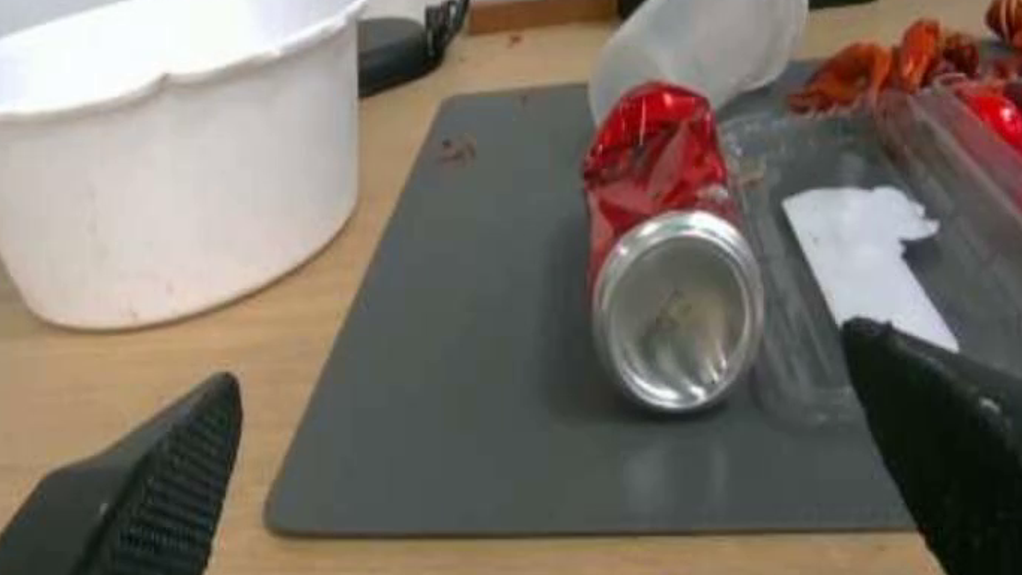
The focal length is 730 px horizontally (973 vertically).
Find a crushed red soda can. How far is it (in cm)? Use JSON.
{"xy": [673, 256], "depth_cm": 23.0}
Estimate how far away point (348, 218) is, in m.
0.423
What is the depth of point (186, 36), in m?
0.488
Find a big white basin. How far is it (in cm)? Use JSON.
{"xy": [156, 135], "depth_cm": 30.8}
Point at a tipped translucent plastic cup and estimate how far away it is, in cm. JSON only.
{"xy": [708, 8], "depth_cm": 43.6}
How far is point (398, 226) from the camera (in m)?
0.404
